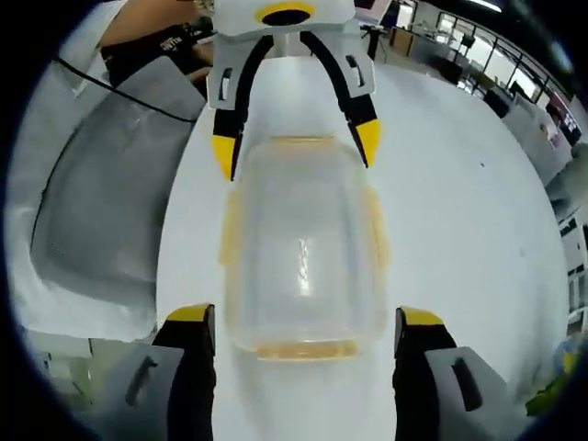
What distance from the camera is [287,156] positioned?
25.3cm

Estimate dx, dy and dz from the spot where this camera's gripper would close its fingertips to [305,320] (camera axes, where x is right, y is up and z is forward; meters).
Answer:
(-0.008, -0.037, 0.044)

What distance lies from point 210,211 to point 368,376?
26.0 centimetres

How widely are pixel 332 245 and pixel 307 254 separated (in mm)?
28

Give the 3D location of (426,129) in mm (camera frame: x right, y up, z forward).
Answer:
(255, 195, 303)

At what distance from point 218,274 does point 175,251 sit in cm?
6.8

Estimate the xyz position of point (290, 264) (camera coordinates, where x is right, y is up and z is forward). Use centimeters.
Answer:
(-1.1, -4.0, 19.5)

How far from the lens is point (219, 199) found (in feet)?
0.749

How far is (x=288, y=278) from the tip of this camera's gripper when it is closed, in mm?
66

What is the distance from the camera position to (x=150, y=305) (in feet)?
0.562

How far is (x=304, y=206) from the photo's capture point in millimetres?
222

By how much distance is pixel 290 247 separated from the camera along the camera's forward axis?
0.202 metres

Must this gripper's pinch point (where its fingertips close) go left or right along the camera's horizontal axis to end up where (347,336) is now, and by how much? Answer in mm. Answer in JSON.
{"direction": "right", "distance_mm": 34}

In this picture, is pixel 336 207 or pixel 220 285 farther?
pixel 336 207

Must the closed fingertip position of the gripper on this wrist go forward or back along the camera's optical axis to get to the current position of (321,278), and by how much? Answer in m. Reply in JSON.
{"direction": "forward", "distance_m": 0.061}

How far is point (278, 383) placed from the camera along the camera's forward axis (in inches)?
5.65

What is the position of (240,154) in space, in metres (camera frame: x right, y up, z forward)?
(-0.089, 0.101, 0.260)

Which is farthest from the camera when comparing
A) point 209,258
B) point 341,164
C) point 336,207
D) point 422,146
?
point 422,146

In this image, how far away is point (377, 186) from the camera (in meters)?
0.236

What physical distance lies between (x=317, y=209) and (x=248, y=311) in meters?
0.134

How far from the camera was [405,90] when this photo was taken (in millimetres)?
379

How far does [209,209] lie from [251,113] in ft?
0.667

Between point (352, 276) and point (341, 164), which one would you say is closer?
point (352, 276)

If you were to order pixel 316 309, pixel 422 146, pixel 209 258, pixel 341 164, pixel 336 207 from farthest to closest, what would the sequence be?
pixel 422 146, pixel 341 164, pixel 336 207, pixel 209 258, pixel 316 309

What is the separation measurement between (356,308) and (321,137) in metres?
0.238

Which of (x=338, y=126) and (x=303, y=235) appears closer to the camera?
(x=303, y=235)

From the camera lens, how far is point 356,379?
14.4cm
